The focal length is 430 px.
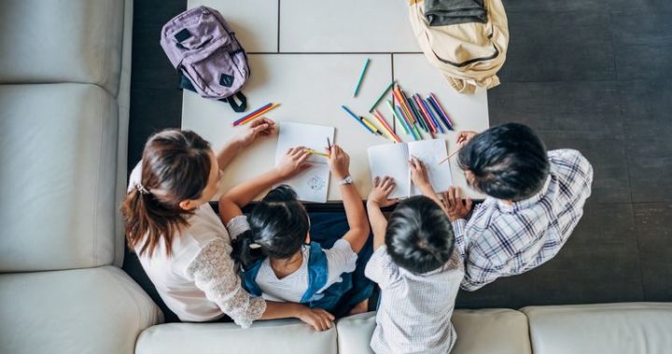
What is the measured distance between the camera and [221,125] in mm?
1517

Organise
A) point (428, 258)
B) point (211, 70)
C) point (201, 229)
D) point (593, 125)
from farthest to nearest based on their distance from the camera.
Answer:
1. point (593, 125)
2. point (211, 70)
3. point (201, 229)
4. point (428, 258)

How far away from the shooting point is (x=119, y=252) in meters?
1.75

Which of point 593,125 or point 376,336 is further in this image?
point 593,125

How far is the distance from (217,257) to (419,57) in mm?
994

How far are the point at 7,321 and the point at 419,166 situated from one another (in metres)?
1.42

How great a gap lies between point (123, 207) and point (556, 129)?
1.89 meters

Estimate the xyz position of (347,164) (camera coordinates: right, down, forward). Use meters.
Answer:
(0.04, -0.04, 1.50)

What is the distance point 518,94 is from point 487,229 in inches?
40.9

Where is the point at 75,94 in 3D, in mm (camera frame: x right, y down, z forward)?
(-966, -306, 1587)

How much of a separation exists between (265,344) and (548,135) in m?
1.59

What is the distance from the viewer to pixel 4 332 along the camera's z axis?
133 centimetres

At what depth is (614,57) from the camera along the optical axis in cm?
213

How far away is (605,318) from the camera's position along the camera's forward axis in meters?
1.47

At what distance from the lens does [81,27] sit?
162cm

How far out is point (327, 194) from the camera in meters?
1.51

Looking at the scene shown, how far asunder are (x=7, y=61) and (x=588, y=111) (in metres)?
2.49

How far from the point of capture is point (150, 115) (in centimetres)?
207

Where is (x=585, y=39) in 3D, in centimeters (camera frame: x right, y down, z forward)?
(124, -69, 214)

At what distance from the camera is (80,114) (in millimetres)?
1569

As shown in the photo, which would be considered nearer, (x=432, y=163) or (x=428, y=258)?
(x=428, y=258)

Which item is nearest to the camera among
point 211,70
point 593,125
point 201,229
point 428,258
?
point 428,258

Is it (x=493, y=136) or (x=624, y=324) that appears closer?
(x=493, y=136)
